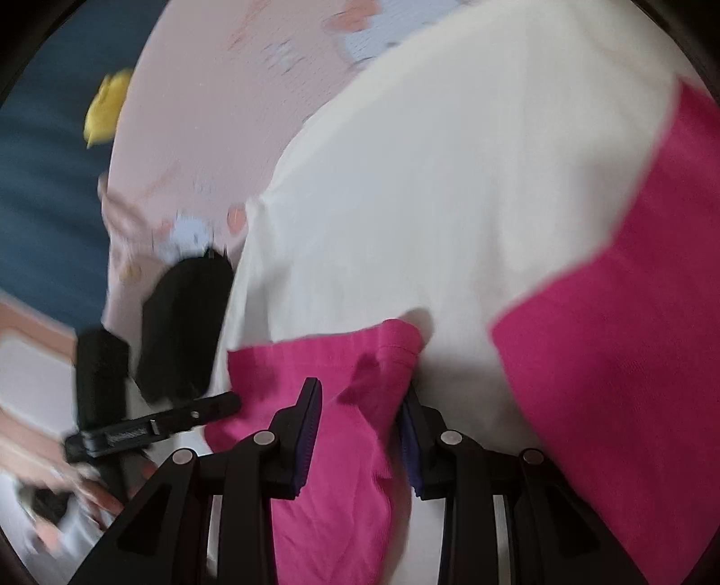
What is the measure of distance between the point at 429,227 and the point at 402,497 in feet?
0.473

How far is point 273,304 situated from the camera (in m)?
0.256

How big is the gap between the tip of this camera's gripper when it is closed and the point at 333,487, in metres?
0.077

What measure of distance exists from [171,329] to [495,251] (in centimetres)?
37.7

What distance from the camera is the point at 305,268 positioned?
9.14 inches

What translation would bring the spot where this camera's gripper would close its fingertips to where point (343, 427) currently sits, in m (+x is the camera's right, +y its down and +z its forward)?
(-0.010, 0.028, 0.013)

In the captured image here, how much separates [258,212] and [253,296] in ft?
0.606

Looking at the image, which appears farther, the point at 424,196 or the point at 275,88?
the point at 275,88

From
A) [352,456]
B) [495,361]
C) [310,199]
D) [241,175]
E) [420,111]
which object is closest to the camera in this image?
[495,361]

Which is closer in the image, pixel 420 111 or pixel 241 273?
pixel 420 111

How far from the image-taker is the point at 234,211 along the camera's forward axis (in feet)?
1.708

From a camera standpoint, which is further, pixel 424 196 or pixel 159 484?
pixel 424 196

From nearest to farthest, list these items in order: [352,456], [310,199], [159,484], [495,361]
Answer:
[159,484] → [495,361] → [352,456] → [310,199]

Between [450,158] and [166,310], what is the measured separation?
38.3cm

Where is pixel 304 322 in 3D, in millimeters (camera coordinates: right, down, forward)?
(-42, 10, 210)

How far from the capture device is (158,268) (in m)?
0.551

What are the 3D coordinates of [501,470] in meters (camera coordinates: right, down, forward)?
(0.046, 0.051, 0.069)

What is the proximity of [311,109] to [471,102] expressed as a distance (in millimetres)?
269

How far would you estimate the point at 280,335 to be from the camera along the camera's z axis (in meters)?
0.237

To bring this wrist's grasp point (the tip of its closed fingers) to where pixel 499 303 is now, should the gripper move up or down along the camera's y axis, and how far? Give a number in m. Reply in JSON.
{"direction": "up", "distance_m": 0.039}

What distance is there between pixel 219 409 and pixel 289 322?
0.093m

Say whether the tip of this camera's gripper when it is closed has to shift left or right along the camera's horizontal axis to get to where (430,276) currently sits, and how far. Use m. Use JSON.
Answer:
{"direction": "right", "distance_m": 0.036}

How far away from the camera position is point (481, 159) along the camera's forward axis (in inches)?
5.45

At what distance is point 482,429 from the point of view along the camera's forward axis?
0.303 ft

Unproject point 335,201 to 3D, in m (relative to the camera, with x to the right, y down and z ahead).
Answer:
(-0.022, -0.099, 0.239)

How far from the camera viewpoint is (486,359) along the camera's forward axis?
4.03 inches

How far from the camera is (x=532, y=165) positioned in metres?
0.113
